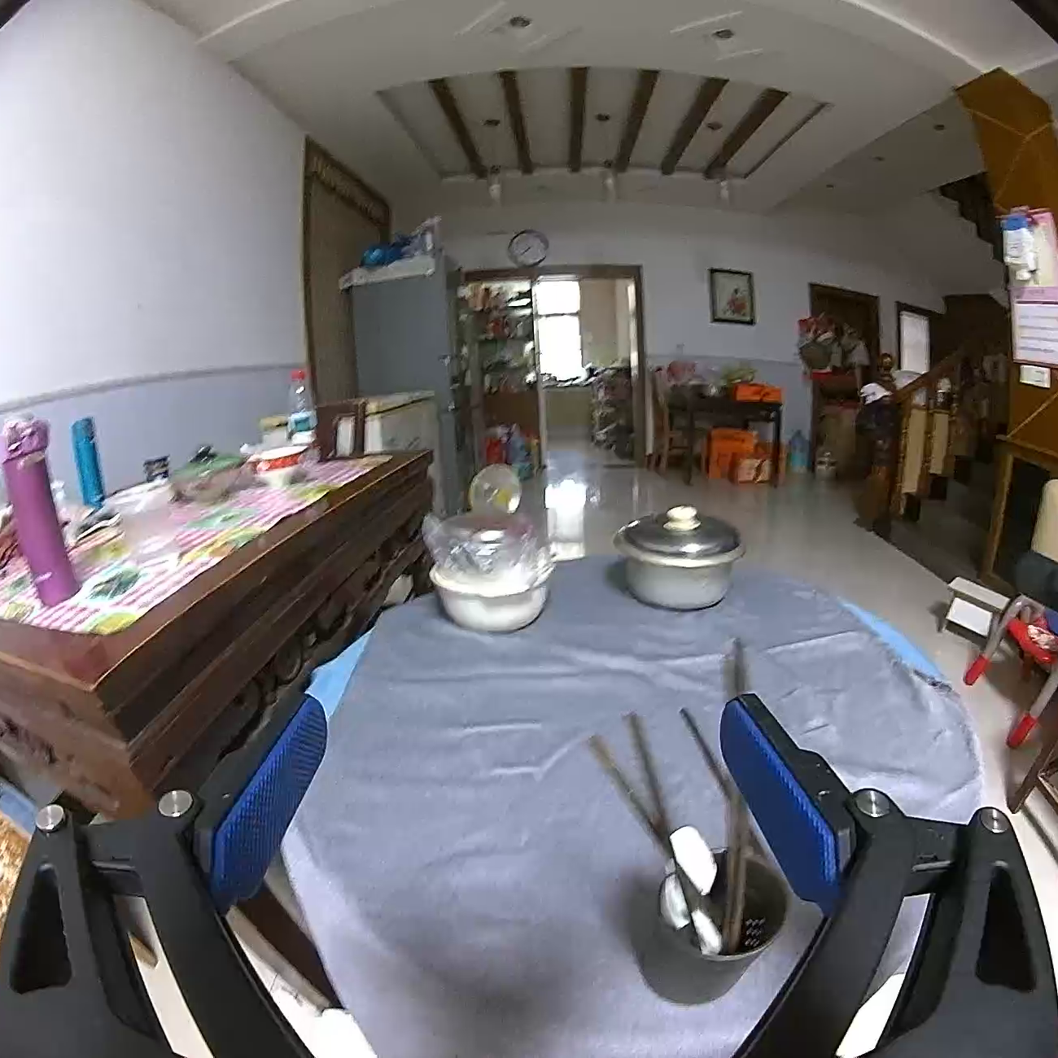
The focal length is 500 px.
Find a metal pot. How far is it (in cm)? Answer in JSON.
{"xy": [680, 553], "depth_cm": 72.7}
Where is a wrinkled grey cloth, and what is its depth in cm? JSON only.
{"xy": [472, 876], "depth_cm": 34.9}
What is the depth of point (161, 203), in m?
1.092
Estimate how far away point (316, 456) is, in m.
1.118
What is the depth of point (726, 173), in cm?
299.3
